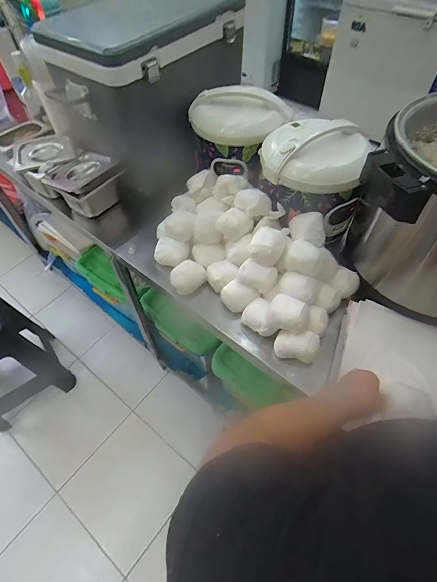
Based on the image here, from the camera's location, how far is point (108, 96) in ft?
2.565

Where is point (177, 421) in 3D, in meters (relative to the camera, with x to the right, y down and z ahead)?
(-0.176, 0.563, 1.411)

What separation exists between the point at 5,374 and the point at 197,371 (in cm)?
86.3

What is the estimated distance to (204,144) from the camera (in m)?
0.830

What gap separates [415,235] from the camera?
23.57 inches

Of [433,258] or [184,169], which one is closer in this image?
[433,258]

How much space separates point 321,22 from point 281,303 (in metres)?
2.388

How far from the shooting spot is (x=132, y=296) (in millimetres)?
1134

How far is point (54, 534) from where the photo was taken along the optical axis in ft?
3.918

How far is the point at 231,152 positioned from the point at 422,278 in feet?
1.710

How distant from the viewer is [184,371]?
1417mm

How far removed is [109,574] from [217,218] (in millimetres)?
1294

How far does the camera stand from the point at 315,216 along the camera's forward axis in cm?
71.3

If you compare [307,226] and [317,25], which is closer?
[307,226]

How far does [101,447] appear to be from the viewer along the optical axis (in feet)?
4.503

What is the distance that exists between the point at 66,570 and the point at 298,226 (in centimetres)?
141.0

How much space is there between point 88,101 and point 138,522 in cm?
143.0

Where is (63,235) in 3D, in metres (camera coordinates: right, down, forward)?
(-0.655, -0.235, 1.382)

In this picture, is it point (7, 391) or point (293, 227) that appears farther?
point (7, 391)

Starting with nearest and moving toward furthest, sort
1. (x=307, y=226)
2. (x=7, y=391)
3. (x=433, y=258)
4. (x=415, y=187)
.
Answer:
(x=415, y=187) < (x=433, y=258) < (x=307, y=226) < (x=7, y=391)

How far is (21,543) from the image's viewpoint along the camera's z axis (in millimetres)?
1163

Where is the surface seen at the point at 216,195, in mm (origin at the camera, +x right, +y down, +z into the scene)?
(-6, -242, 829)

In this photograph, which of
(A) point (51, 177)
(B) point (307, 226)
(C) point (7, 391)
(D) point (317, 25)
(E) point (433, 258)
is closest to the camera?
(E) point (433, 258)
